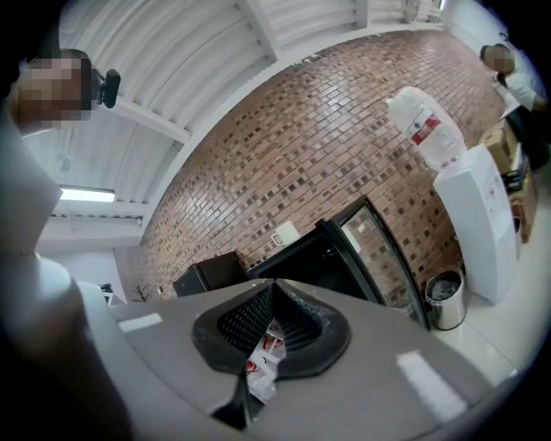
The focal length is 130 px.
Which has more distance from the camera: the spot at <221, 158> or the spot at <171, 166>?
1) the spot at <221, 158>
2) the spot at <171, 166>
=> 2)
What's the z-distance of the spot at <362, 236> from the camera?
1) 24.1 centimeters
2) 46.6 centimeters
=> 2)
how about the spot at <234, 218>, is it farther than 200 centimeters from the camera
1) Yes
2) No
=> 2)
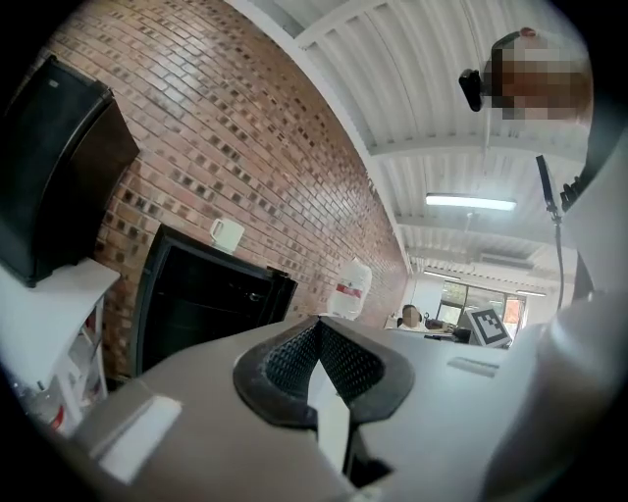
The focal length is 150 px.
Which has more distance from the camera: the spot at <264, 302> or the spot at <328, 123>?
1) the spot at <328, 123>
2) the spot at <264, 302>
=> 1)
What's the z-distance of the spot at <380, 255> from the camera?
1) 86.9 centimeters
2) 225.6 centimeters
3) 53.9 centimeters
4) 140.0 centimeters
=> 2)
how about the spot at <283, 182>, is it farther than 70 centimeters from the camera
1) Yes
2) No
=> 1)
